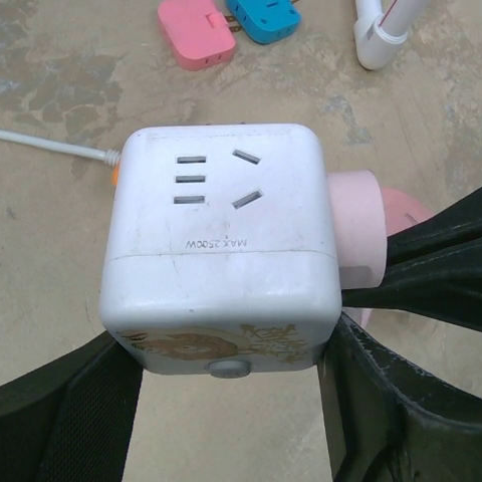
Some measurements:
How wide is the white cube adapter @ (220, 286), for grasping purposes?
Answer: roughly 0.054m
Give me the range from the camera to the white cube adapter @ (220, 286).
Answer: Roughly 0.095m.
